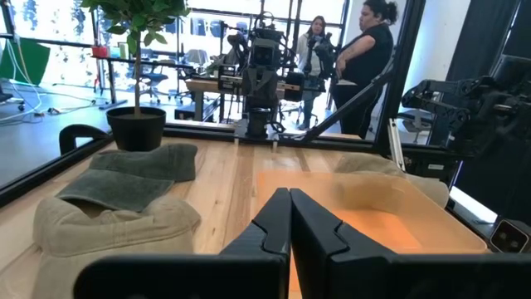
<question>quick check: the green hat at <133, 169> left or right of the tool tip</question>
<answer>left</answer>
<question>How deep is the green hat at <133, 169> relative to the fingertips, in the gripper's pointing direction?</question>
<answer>around 0.313 m</answer>
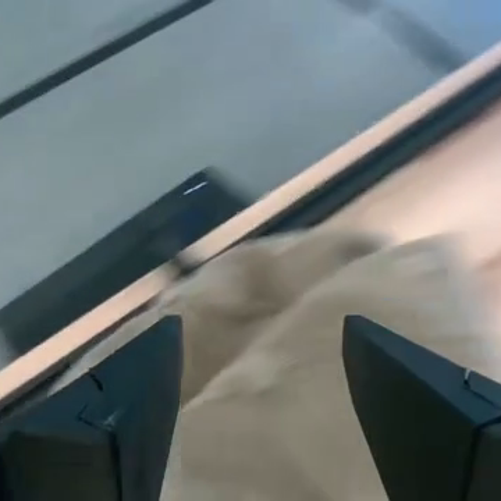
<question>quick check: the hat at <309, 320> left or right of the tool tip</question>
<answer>right</answer>
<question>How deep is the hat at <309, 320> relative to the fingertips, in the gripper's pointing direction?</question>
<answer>around 0.092 m</answer>
